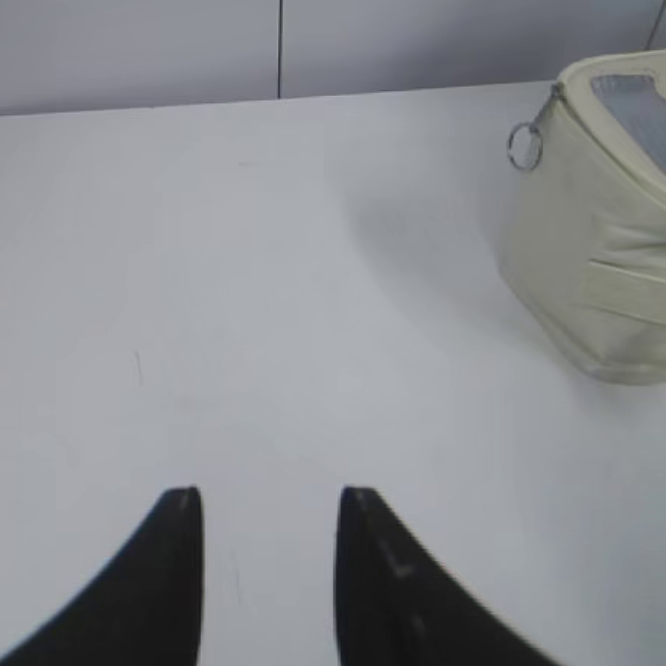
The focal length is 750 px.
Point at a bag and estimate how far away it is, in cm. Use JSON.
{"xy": [624, 263], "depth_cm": 39.9}
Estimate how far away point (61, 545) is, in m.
0.377
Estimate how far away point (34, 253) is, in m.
0.533
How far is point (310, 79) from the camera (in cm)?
70.9
